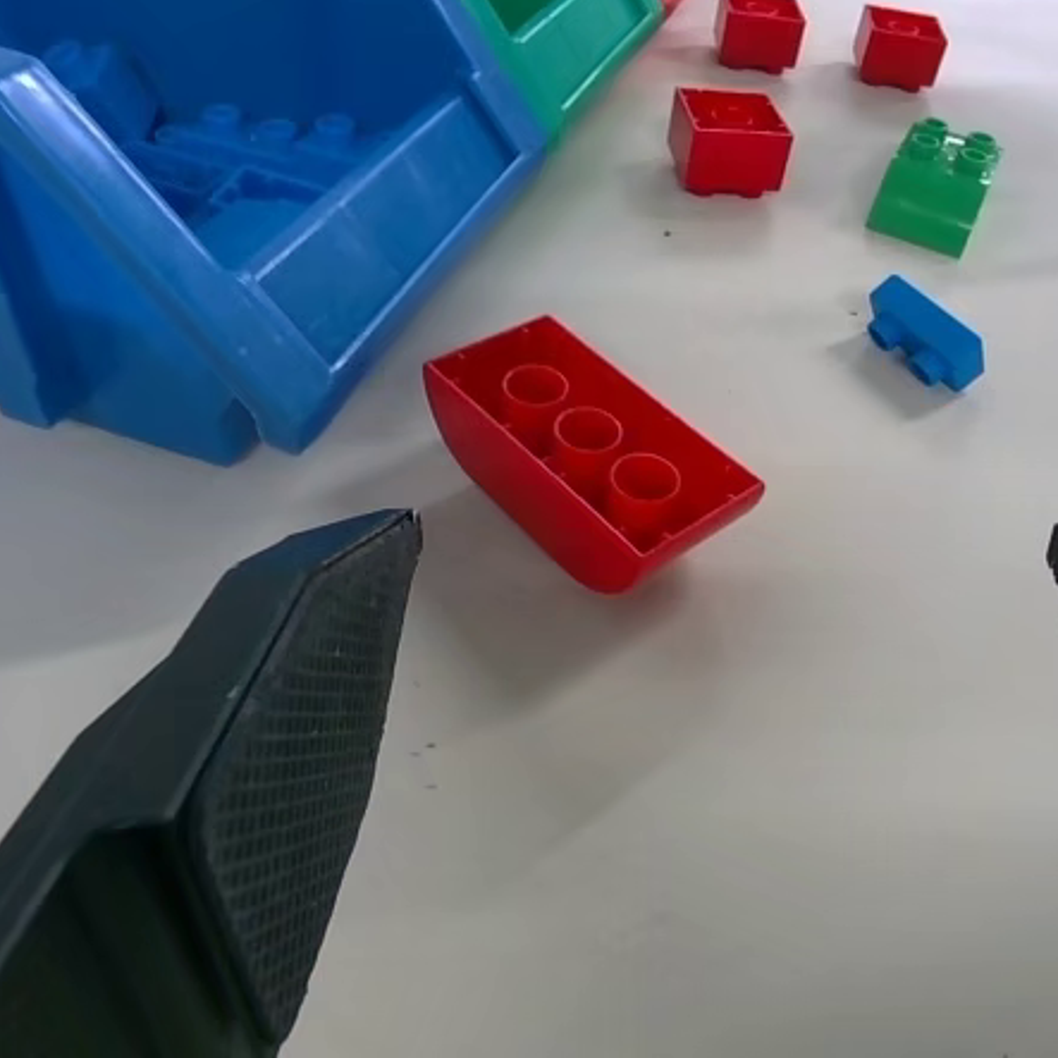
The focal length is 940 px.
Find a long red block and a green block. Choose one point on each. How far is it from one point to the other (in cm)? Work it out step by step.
Long red block: at (901, 44), depth ≈ 36.0 cm
Green block: at (935, 192), depth ≈ 28.7 cm
Gap in the image plane ≈ 8.2 cm
Depth gap = 36.0 - 28.7 = 7.3 cm
Total distance = sqrt(gap in the image plane^2 + depth gap^2) = sqrt(8.2^2 + 7.3^2) = 11.0 cm
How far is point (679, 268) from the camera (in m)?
0.26
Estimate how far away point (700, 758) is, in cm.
15.2
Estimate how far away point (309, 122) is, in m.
0.24
